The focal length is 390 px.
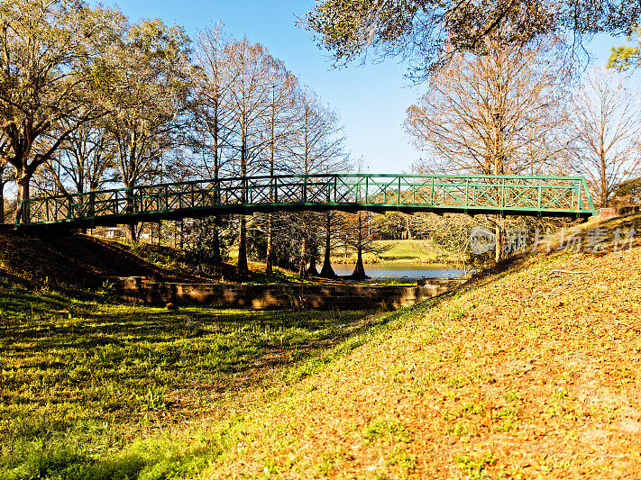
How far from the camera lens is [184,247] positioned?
20687 millimetres

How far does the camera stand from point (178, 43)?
789 inches

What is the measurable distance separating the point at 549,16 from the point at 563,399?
844 cm

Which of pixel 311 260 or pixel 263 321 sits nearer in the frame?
pixel 263 321

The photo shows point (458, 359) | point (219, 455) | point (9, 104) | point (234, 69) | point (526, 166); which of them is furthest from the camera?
point (234, 69)

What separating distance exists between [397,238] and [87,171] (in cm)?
4649

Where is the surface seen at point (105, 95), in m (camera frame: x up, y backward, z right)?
(5.94, -15.83, -8.83)

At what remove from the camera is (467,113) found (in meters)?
15.6

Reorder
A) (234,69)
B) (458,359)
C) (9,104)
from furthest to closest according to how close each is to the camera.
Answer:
(234,69) → (9,104) → (458,359)

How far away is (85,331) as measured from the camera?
30.1 ft

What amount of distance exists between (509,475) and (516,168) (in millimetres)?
15087

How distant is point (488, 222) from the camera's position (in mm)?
16587

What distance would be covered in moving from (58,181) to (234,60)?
45.2 feet

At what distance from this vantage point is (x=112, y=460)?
13.5 feet

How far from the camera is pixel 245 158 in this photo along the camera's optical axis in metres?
20.3

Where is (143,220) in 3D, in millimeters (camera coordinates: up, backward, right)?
(799, -15641, -7134)

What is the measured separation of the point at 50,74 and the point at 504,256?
2033 centimetres

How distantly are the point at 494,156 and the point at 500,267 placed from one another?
16.1ft

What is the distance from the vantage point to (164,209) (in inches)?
602

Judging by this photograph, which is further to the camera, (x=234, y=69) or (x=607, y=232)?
(x=234, y=69)

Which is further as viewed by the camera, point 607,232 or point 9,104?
point 9,104

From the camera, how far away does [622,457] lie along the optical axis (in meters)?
2.76

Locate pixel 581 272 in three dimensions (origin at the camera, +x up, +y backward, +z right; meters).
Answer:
(-0.60, -7.46, 4.84)
